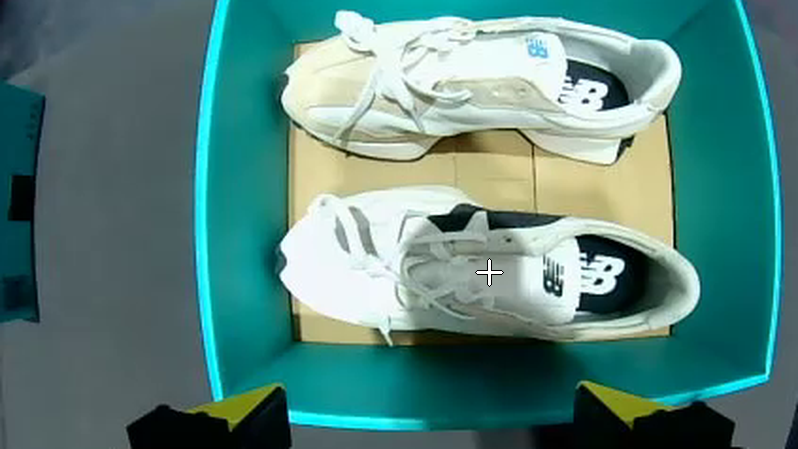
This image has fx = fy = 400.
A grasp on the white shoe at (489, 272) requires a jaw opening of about 8 centimetres.
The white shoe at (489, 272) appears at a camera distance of 23 centimetres.
